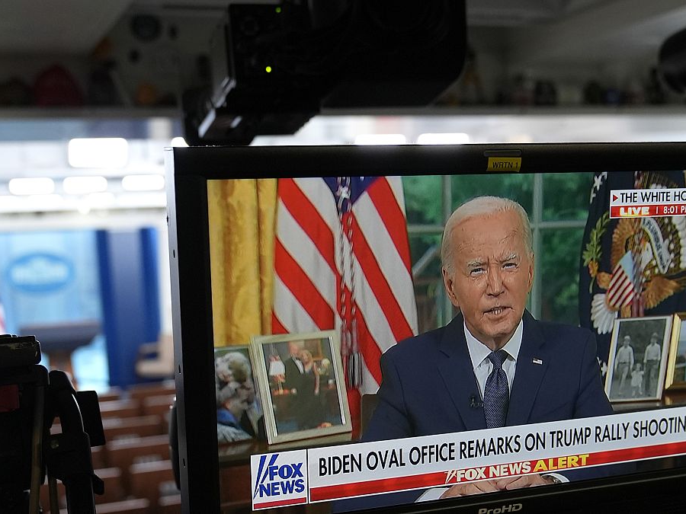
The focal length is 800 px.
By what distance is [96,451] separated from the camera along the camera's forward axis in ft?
16.4

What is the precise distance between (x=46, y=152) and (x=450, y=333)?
4189 millimetres

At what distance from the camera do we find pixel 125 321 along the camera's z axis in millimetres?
10618

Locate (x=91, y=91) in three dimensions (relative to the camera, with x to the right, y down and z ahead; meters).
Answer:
(-1.11, -0.73, 3.62)

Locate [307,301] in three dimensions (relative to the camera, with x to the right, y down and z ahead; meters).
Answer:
(-0.04, 0.06, 1.01)

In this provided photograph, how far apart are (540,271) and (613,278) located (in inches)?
4.2

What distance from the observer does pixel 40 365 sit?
3.66 feet

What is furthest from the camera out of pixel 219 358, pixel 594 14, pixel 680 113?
pixel 680 113

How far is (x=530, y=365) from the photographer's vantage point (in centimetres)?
108

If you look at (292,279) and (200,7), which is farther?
(200,7)

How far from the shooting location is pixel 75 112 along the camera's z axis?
349cm

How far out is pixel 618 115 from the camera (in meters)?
4.20

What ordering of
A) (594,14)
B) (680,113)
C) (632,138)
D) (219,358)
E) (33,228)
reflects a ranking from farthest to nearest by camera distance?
(33,228) → (632,138) → (680,113) → (594,14) → (219,358)

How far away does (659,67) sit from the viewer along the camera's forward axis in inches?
100

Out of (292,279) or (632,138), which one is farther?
(632,138)

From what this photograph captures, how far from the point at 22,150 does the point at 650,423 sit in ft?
13.8

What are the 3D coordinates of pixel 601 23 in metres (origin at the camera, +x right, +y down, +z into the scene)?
(1.14, -1.03, 3.50)

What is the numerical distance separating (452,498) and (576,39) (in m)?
3.04

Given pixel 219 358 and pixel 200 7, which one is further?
pixel 200 7

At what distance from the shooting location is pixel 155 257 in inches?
428

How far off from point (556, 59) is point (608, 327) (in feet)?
10.9

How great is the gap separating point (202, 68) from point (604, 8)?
183 cm

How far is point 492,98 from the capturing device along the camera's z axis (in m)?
4.18
